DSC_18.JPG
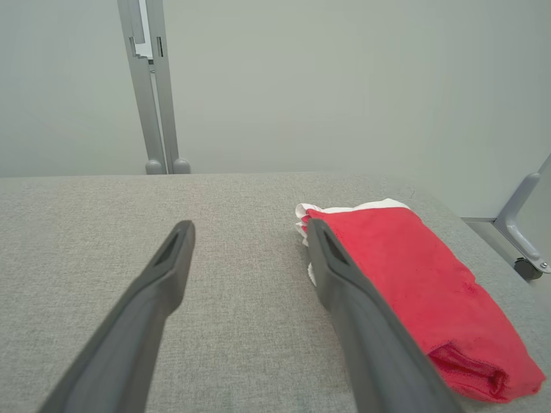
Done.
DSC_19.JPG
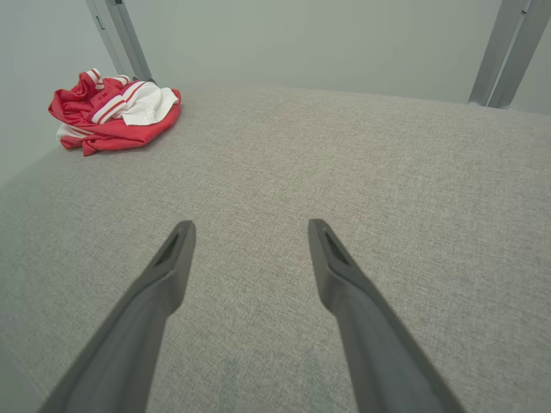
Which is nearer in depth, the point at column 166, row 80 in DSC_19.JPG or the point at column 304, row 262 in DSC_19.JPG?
point at column 304, row 262 in DSC_19.JPG

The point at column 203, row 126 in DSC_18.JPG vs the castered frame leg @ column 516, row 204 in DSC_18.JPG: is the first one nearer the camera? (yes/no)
yes

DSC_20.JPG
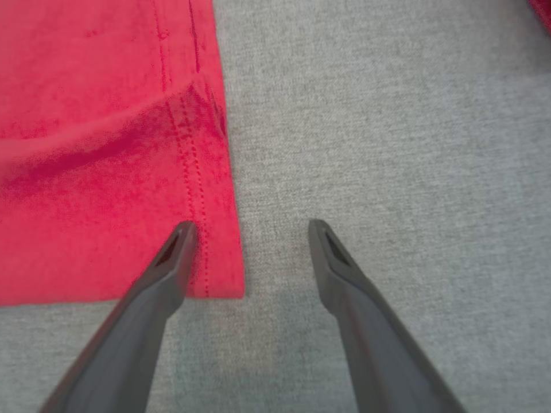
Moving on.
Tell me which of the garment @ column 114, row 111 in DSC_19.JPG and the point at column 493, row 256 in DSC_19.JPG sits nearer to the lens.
point at column 493, row 256 in DSC_19.JPG

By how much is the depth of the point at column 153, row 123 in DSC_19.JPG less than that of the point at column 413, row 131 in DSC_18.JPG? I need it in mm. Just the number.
384

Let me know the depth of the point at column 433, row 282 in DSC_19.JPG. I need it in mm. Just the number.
195

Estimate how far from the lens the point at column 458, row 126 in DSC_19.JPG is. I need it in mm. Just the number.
324

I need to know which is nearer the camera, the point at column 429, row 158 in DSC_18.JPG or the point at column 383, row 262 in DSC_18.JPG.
point at column 383, row 262 in DSC_18.JPG

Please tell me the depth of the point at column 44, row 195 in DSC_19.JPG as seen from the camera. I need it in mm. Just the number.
320

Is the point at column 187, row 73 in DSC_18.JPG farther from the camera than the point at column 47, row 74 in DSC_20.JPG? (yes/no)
yes

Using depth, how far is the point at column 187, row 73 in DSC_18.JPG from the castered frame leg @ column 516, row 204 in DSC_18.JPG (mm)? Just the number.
952

